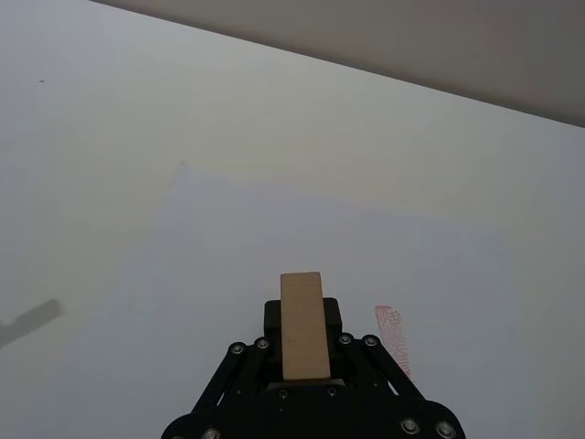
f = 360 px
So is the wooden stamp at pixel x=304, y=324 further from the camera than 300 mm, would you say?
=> No.
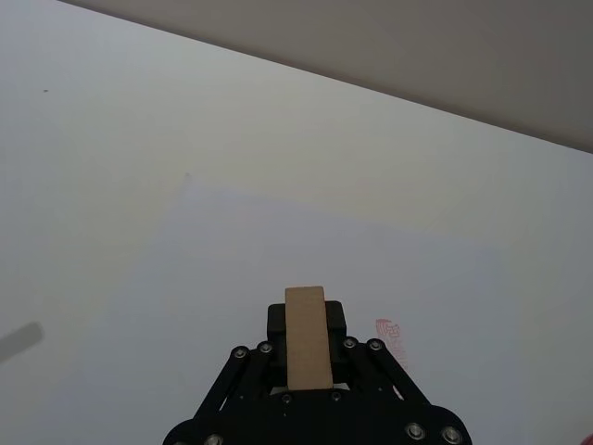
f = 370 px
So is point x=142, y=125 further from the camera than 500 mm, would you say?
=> No.
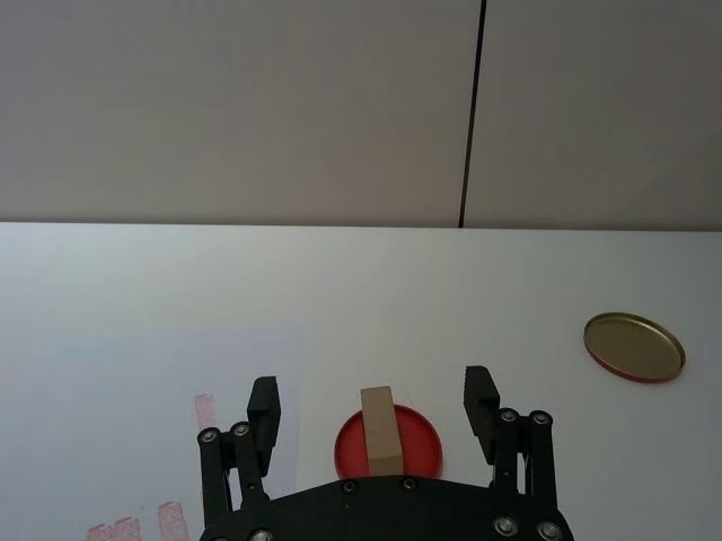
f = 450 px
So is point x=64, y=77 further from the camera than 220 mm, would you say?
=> Yes.
